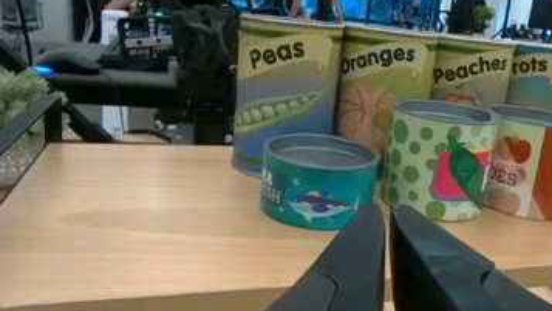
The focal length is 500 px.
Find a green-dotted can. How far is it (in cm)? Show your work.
Position in the image: (444, 132)
Edges: (388, 151), (487, 168)
Size in pixels = √((487 - 388)² + (168 - 151)²) = 100 px
Actual size ≈ 5.6 cm
Distance = focal length · actual size / size in pixels = 500 · 5.6 / 100 = 28.0 cm
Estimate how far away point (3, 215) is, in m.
0.228
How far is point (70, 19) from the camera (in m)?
4.220
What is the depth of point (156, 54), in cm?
57.5
